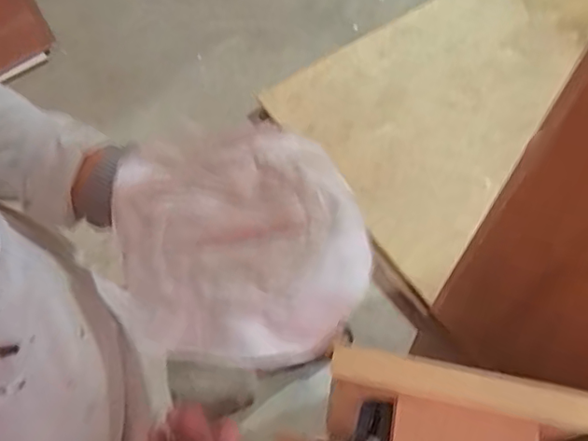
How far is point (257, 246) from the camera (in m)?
0.368
